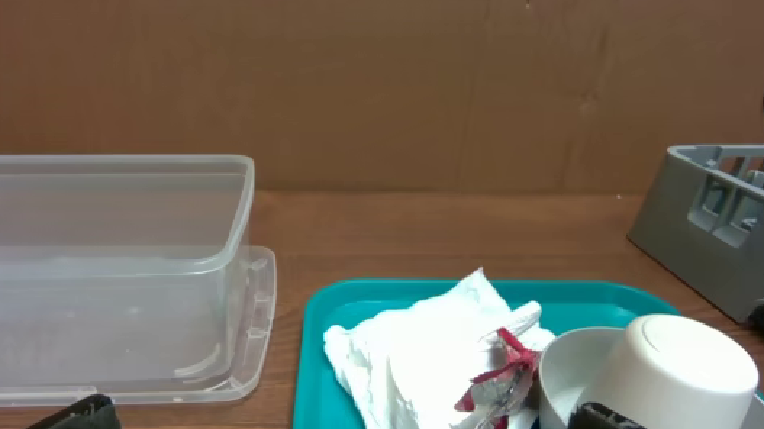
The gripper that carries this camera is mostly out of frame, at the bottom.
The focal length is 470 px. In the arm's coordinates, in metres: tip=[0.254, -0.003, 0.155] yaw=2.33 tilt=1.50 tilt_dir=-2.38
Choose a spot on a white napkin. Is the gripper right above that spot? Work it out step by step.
White napkin: at (408, 360)
Going straight down, the gripper lands: below the picture
Gap right in the picture: about 0.045 m
Gap up in the picture: about 0.170 m
Picture right, in the arm's axes = (cos(yaw), sin(yaw)) = (cos(2.33), sin(2.33)) = (-0.688, 0.725)
Picture up, in the arm's axes = (-sin(yaw), cos(yaw)) = (-0.725, -0.688)
Move = gap right * picture right + gap up * picture up = 0.045 * (-0.688, 0.725) + 0.170 * (-0.725, -0.688) = (-0.154, -0.084) m
Target = tip + move = (0.254, -0.003) + (-0.154, -0.084) = (0.100, -0.087) m
Distance to move = sqrt((-0.154)^2 + (-0.084)^2) = 0.175 m
Lined up (within 0.02 m)? 0.175 >= 0.02, so no
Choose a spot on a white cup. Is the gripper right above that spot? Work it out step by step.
White cup: at (674, 378)
Going straight down, the gripper lands: below the picture
Gap right in the picture: about 0.154 m
Gap up in the picture: about 0.094 m
Picture right, in the arm's axes = (cos(yaw), sin(yaw)) = (cos(2.33), sin(2.33)) = (-0.688, 0.725)
Picture up, in the arm's axes = (-sin(yaw), cos(yaw)) = (-0.725, -0.688)
Move = gap right * picture right + gap up * picture up = 0.154 * (-0.688, 0.725) + 0.094 * (-0.725, -0.688) = (-0.174, 0.047) m
Target = tip + move = (0.254, -0.003) + (-0.174, 0.047) = (0.080, 0.044) m
Distance to move = sqrt((-0.174)^2 + 0.047^2) = 0.180 m
Lined up (within 0.02 m)? 0.180 >= 0.02, so no
